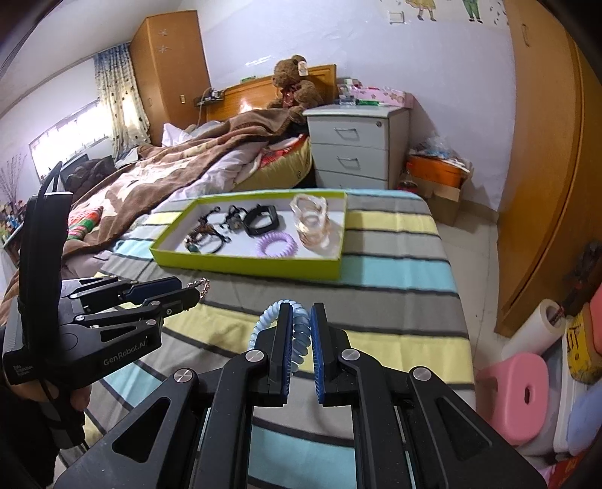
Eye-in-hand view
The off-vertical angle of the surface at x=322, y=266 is 1°.
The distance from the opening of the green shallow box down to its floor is 31 mm.
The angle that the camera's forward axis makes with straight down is 52°.
